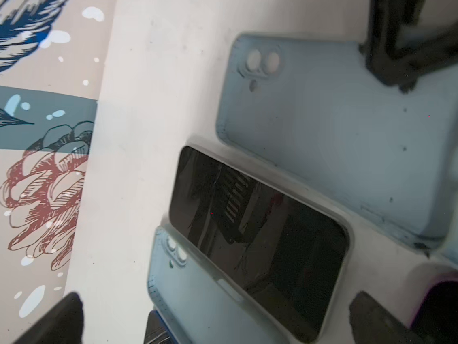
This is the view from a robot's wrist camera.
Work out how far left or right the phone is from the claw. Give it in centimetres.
right 4.1 cm
